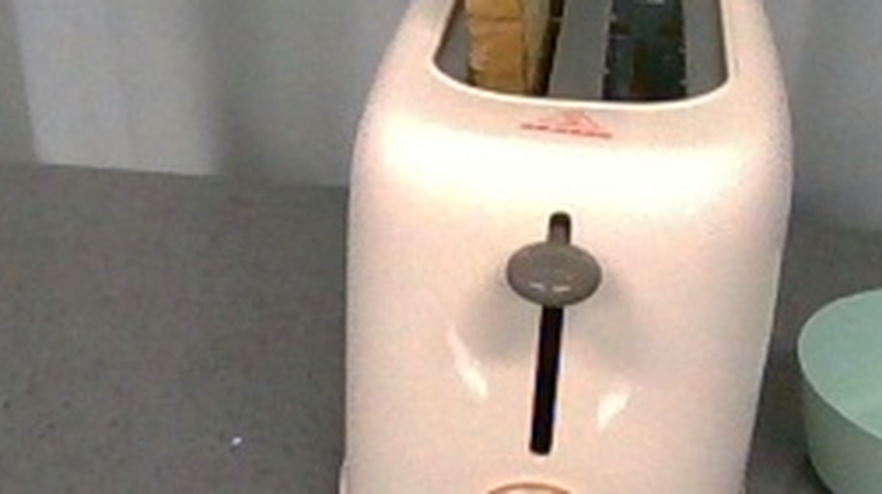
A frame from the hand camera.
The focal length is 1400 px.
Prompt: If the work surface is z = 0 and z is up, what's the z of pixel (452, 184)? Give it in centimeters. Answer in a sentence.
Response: Relative to the work surface, the height of pixel (452, 184) is 15.0 cm.

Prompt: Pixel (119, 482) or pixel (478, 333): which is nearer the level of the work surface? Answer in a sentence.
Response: The one that's lower is pixel (119, 482).

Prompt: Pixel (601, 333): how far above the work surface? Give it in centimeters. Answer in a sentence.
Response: Relative to the work surface, the height of pixel (601, 333) is 11.5 cm.

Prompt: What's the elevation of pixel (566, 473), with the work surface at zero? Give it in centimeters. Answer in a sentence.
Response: Measured up from the work surface, pixel (566, 473) is at 6.8 cm.

